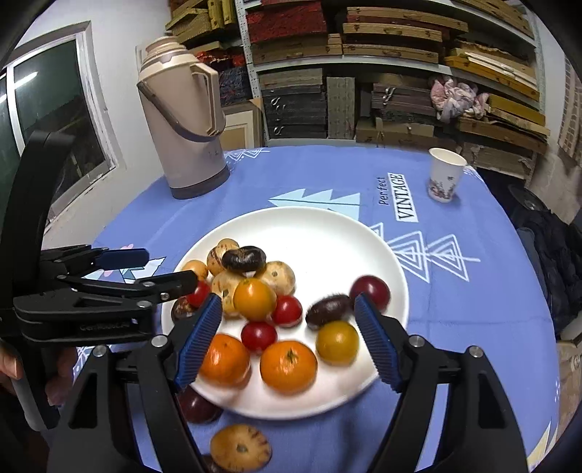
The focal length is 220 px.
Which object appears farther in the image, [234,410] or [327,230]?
[327,230]

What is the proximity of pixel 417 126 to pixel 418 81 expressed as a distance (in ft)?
0.928

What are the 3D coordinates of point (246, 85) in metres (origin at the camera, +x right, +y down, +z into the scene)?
(-0.266, -0.999, 1.180)

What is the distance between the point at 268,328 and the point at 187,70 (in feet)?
1.551

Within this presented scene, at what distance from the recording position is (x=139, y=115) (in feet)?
3.501

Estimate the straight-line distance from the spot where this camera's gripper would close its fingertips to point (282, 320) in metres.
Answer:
0.075

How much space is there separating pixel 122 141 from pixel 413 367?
1.606 m

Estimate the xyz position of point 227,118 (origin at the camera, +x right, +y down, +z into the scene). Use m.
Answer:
(-0.381, -0.763, 1.229)

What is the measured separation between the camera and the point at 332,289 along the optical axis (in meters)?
0.238

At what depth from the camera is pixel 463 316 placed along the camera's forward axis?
18.1 centimetres

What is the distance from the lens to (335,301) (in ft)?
0.593

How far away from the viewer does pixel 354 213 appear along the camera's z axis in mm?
345

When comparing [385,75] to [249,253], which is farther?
[385,75]

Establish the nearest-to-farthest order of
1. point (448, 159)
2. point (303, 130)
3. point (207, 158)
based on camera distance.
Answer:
point (448, 159), point (207, 158), point (303, 130)

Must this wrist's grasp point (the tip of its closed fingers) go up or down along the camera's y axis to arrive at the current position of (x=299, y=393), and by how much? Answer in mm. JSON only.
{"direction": "down", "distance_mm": 92}

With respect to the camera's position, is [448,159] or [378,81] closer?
[448,159]

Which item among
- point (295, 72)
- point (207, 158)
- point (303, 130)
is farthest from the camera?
point (303, 130)

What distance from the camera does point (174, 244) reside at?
0.349 m

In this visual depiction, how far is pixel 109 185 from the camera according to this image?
1031 millimetres

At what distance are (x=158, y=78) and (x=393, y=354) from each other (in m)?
0.509

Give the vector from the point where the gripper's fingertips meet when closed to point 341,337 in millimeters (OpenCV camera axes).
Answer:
(41, 41, 31)

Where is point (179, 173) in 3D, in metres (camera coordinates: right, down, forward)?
(-0.239, -0.146, 0.436)

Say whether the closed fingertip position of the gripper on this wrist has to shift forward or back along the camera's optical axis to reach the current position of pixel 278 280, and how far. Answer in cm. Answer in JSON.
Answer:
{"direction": "forward", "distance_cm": 9.1}

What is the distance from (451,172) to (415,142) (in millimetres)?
981

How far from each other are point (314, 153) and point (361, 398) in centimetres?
53.0

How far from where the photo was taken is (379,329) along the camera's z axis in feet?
0.278

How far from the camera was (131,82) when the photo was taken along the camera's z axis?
90.6 centimetres
